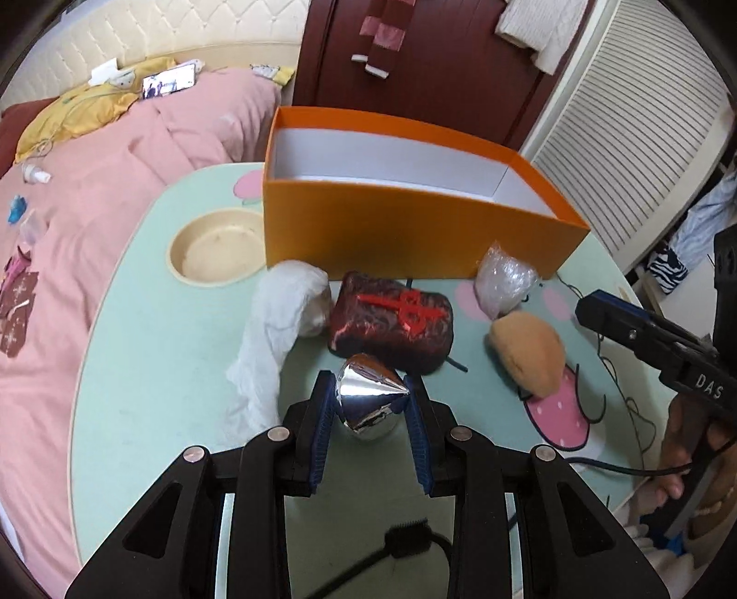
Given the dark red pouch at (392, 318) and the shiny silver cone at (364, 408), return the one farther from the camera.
The dark red pouch

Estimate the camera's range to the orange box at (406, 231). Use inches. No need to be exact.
Approximately 6 in

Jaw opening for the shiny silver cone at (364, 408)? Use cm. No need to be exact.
Approximately 3 cm

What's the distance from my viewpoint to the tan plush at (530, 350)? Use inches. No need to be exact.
Approximately 5 in

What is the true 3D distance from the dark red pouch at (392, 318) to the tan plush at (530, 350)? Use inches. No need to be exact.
Approximately 3 in

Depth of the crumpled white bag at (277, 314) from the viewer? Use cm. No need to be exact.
Approximately 11 cm

